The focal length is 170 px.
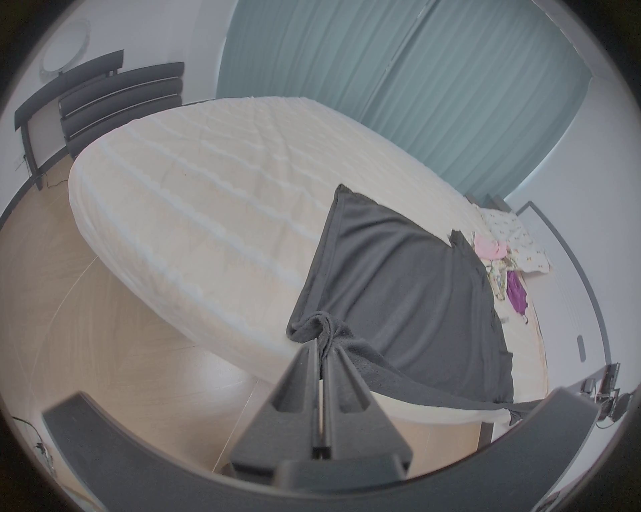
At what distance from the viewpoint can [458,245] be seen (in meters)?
0.447

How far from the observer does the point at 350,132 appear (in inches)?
29.18

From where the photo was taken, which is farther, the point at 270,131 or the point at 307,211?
the point at 270,131

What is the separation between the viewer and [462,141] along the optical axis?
107.6 centimetres

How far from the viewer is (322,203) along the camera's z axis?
0.308 meters

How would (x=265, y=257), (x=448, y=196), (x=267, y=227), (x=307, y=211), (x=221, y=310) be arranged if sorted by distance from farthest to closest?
1. (x=448, y=196)
2. (x=307, y=211)
3. (x=267, y=227)
4. (x=265, y=257)
5. (x=221, y=310)

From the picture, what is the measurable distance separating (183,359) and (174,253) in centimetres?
46.6

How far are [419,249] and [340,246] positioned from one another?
204mm

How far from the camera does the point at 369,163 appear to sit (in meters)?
0.538

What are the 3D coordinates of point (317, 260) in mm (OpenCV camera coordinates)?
(-3, 6, 228)

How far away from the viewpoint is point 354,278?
0.234 m

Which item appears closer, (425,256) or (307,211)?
(307,211)

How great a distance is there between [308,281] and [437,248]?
36.1 cm

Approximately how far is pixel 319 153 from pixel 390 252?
33.0cm

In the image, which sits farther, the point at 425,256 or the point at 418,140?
the point at 418,140

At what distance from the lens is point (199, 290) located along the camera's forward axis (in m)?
0.161

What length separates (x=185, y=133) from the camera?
28.3 centimetres

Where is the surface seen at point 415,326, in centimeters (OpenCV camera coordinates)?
(13.7, 10.2, 21.9)

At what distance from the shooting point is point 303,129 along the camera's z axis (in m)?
0.516

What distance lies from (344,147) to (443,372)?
25.93 inches

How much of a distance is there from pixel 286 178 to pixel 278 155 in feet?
0.294

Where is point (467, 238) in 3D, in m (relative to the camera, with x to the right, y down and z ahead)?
(0.582, -0.070, 0.552)

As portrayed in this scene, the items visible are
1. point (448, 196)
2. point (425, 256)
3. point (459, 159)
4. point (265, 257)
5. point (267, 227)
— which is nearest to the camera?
point (265, 257)
